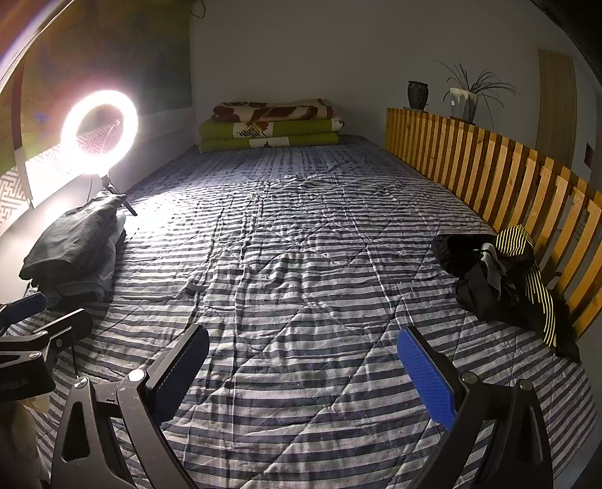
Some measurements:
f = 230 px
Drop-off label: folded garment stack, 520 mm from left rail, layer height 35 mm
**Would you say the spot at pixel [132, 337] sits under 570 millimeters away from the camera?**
Yes.

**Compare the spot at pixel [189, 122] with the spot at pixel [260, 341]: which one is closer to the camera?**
The spot at pixel [260, 341].

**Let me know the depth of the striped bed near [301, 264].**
396 millimeters.

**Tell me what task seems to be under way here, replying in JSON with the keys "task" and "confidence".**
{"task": "tidying or folding clothes and bedding", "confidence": "medium"}

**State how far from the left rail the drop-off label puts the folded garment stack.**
520 mm

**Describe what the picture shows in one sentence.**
Robot grippers reach over a wide bed with a striped cover, with folded blankets at the far end, a lit ring light and dark clothes on the left, a rumpled black garment on the right, and potted plants beyond a wooden slatted rail.

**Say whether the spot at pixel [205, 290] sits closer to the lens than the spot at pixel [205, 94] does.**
Yes.

